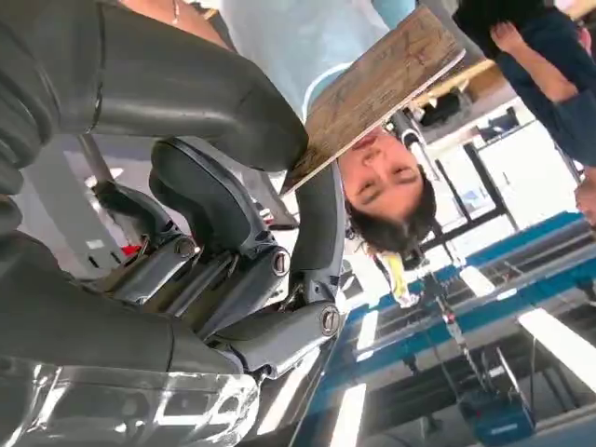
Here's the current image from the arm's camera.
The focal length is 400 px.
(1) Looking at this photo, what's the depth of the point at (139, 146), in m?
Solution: 2.88 m
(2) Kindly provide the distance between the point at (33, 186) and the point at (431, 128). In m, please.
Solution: 2.28 m
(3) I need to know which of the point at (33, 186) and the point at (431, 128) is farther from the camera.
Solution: The point at (431, 128)
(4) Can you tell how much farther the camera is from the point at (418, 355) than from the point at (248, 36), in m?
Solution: 3.26 m
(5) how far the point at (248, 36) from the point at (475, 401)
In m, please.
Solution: 1.73 m
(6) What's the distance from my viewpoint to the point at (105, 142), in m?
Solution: 2.61 m
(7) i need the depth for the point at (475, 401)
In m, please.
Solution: 1.75 m
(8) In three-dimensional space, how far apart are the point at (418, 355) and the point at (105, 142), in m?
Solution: 3.45 m
